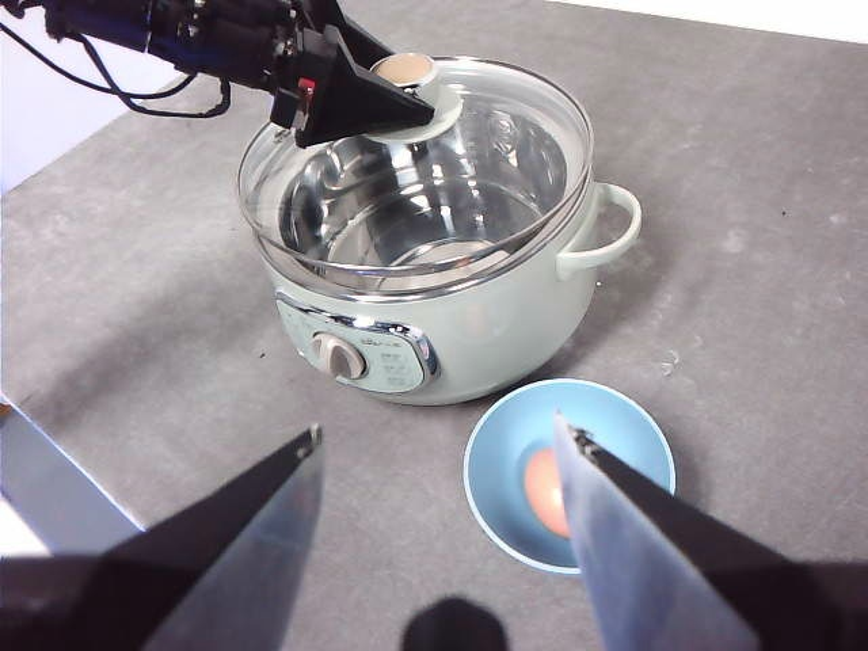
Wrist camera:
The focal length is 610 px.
Query: What is the distance between the camera and the egg, in m?
Result: The depth is 0.370 metres.
Query: how far should the hand go to the side and up or down to be in front of the egg
(Unit: m)
Result: Just 0.062 metres right and 0.157 metres down.
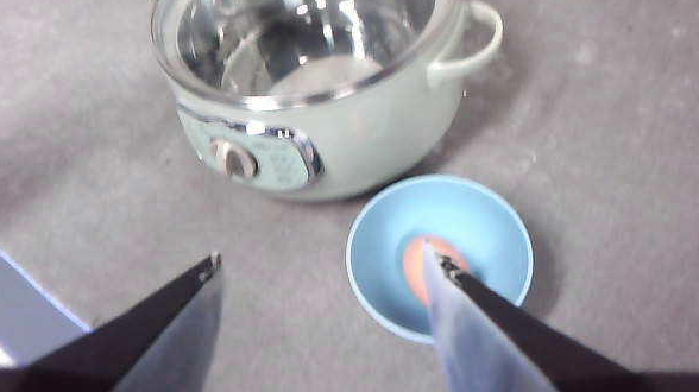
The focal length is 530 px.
Query: What is the distance between the camera and the steamer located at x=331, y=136, in m?
Result: The depth is 0.364 metres.
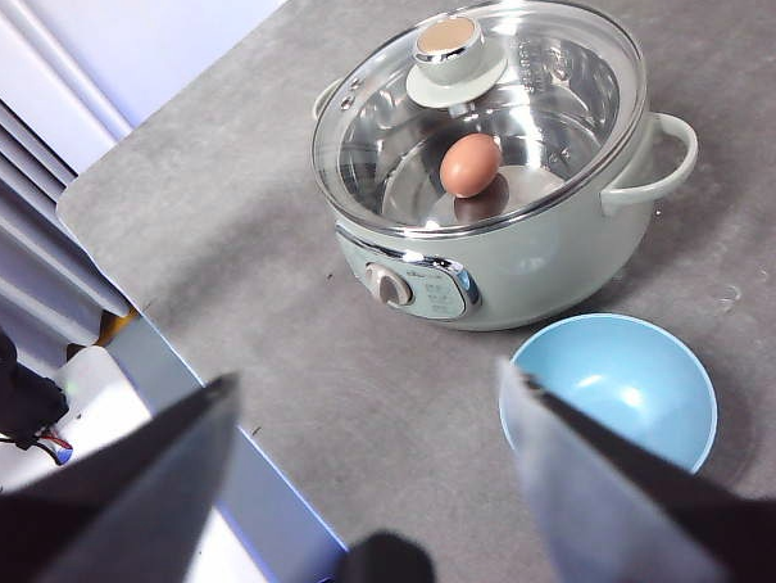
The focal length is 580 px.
Query: What is the distance between the camera and the lid located at x=449, y=50, in m?
Result: The depth is 0.370 metres.
